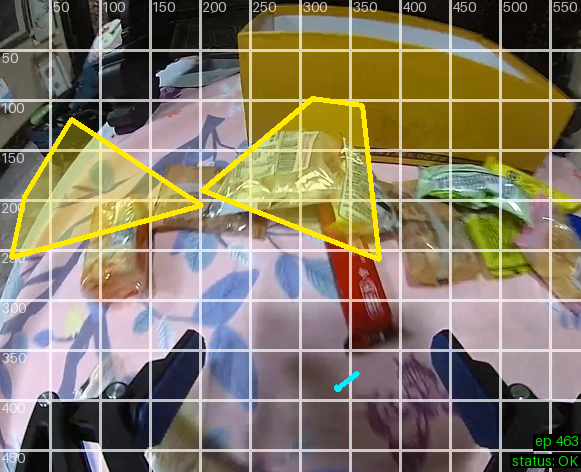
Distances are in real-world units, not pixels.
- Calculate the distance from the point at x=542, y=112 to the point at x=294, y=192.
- 10.0 in
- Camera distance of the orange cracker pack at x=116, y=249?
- 6.6 in
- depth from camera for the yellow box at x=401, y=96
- 7.7 in
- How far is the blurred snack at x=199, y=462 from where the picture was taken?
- 3.8 in
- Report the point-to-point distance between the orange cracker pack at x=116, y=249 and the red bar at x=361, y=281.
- 6.4 in
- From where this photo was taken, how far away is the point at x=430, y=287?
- 6.9 in
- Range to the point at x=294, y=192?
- 6.8 in
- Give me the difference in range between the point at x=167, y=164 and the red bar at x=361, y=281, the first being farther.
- 3.7 in
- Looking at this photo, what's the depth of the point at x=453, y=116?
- 7.9 in
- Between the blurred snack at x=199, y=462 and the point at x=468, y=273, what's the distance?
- 8.0 in
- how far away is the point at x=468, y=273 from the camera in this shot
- 6.8 in
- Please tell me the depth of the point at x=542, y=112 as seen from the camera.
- 6.8 in
